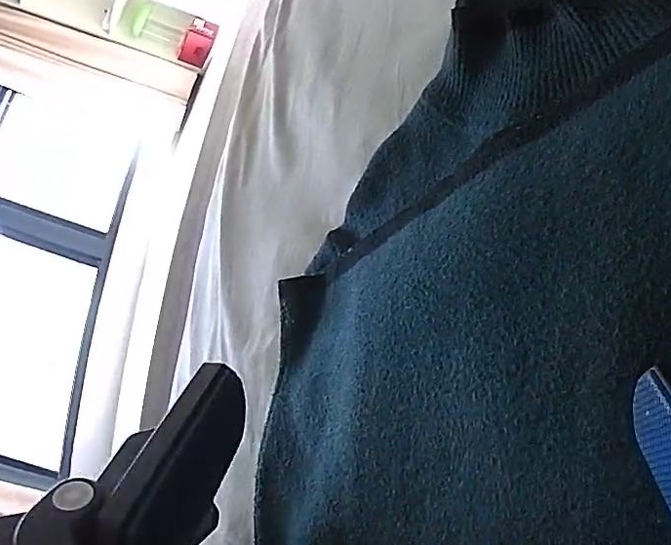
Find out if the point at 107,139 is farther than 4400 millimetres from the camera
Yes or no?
No.
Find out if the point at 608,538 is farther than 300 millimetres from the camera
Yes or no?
No.
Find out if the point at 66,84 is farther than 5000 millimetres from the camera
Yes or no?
No.
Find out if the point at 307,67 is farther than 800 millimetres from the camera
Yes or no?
No.
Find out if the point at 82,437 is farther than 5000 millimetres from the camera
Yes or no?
No.
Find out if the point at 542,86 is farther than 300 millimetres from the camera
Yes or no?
No.
